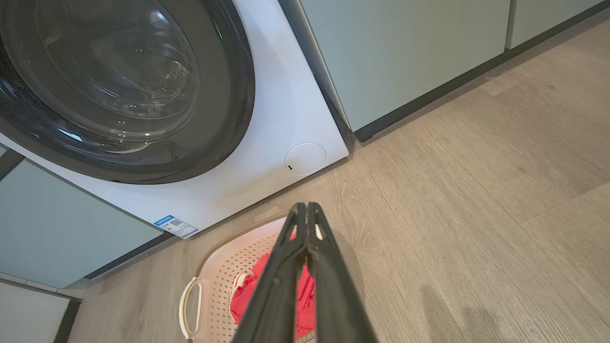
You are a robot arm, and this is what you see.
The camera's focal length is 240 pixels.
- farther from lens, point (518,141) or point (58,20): Point (518,141).
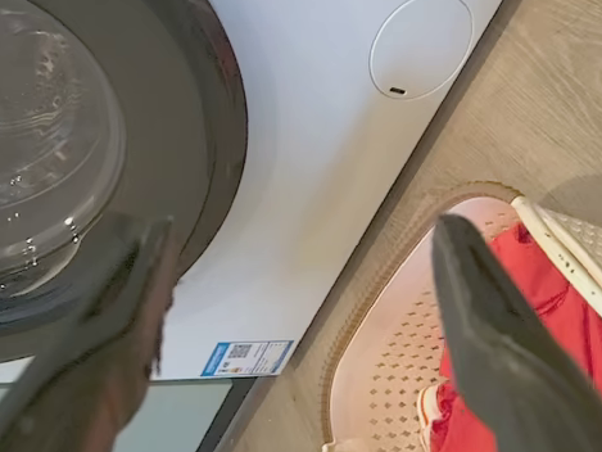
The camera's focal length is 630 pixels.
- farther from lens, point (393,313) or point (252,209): Point (252,209).
